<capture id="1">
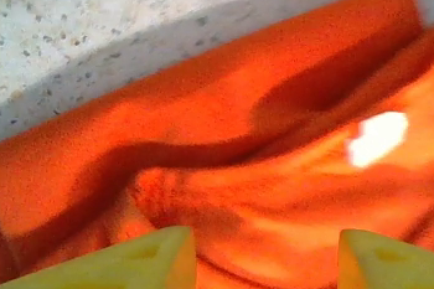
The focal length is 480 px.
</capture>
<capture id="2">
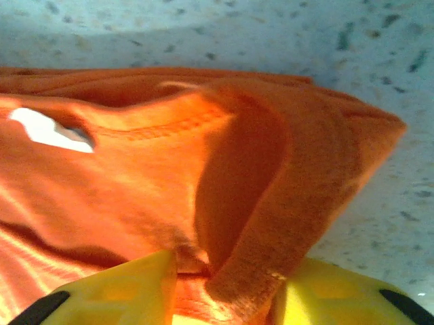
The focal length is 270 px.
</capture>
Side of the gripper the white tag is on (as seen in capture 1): right
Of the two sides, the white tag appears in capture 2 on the left.
